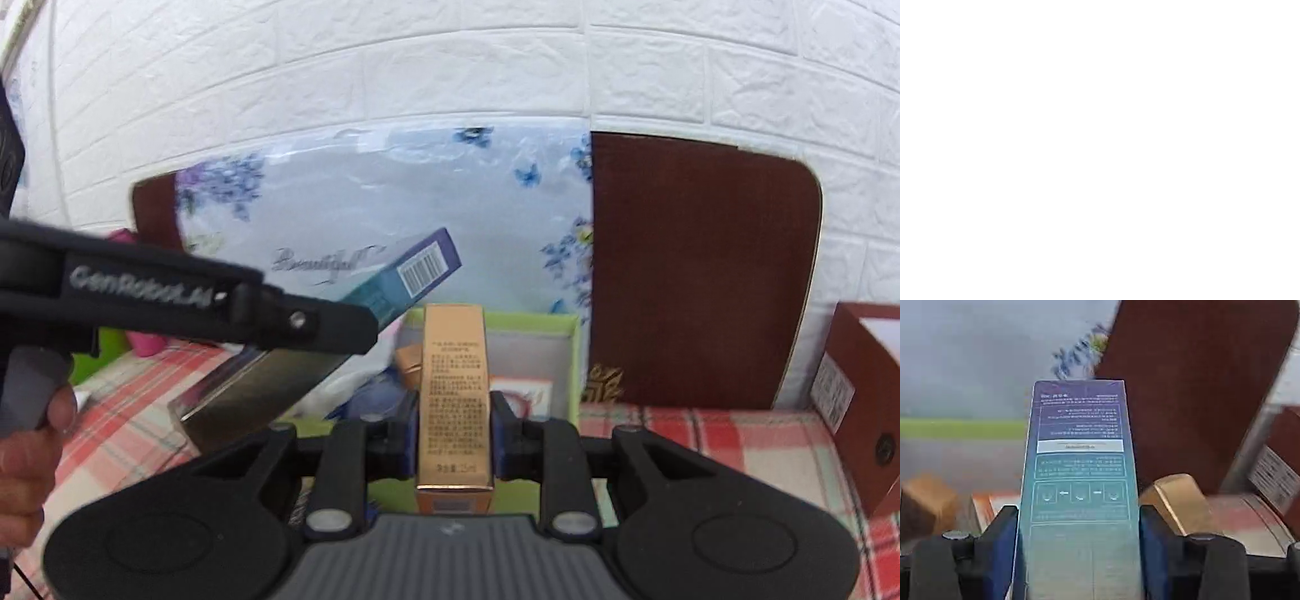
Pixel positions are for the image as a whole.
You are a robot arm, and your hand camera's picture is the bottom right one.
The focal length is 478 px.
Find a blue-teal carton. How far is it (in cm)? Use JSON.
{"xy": [1080, 511], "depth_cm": 13.8}
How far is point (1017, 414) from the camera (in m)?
0.37
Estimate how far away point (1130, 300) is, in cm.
35.0
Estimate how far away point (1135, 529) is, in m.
0.13
